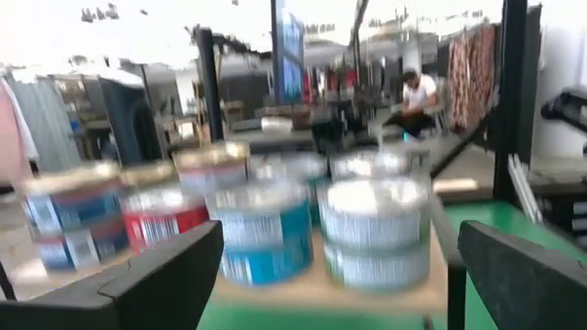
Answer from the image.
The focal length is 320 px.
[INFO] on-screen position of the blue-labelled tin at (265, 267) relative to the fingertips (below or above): Below.
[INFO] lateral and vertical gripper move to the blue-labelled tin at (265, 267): Left 48 mm / down 91 mm.
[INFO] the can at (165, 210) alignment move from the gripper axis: Left 130 mm / down 55 mm.
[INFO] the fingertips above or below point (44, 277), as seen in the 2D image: Above.
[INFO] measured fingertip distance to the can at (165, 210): 192 mm.
